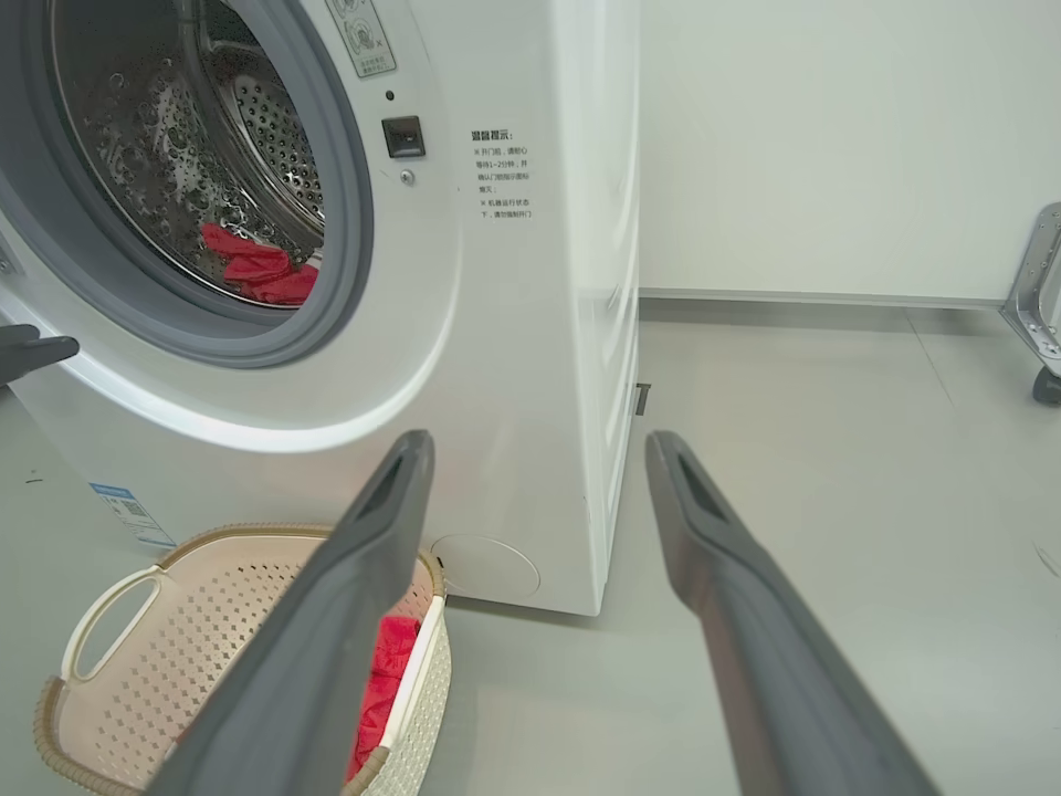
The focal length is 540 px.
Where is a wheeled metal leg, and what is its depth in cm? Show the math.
Pixel: (1021, 311)
Opposite edges: (1032, 232), (1049, 404)
Apparent size = √((1049 - 1032)² + (404 - 232)²) = 173 px
True size ≈ 24.1 cm
Distance = focal length × true size / apparent size = 540 × 24.1 / 173 = 75.2 cm
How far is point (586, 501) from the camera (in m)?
0.429
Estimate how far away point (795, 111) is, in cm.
70.9
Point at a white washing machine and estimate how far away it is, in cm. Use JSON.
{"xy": [392, 136], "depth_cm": 29.9}
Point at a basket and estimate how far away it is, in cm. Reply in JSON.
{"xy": [117, 711], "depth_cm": 42.1}
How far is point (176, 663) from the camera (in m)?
0.484
